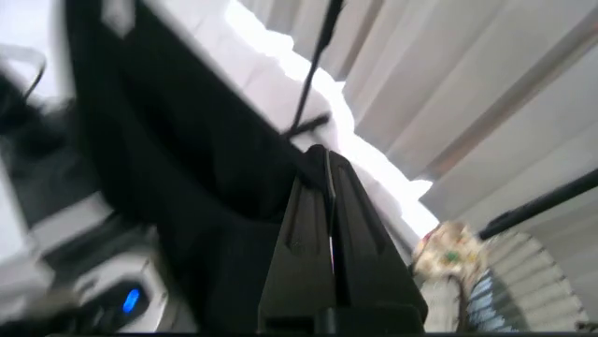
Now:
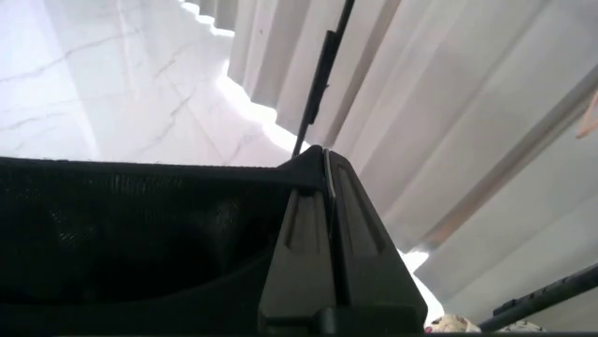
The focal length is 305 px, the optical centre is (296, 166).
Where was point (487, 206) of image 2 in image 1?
[494, 132]
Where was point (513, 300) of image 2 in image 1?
[506, 212]
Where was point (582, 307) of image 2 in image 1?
[571, 224]
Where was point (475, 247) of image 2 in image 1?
[478, 173]
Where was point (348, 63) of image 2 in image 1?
out of view
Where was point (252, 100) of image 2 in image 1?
[267, 27]
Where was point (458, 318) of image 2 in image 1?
[457, 225]
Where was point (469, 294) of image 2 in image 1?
[468, 217]
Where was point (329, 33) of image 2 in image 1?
out of view
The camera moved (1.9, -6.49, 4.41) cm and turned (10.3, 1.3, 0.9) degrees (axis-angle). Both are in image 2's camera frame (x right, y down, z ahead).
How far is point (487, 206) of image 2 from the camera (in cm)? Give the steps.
Match in image 1: (494, 132)
Lens distortion: small
With the camera's turn undone = (494, 132) rotated by (-10.3, -1.3, -0.9) degrees = (483, 184)
Disparity in y = 184 − 206 = -22 px
Pixels from centre = 184 − 166 = 18 px
Depth = (focal length × move down − pixels from centre × move ahead) / disparity = (305 × (-6.49) − 18 × 4.41) / (-22) = (-1979.45 − 79.38) / (-22) = -2058.83 / (-22) = 93.6 cm
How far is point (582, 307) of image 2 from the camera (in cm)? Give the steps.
Match in image 1: (571, 224)
Lens distortion: too large to triangulate
Depth by eye ≈ 79.6 cm
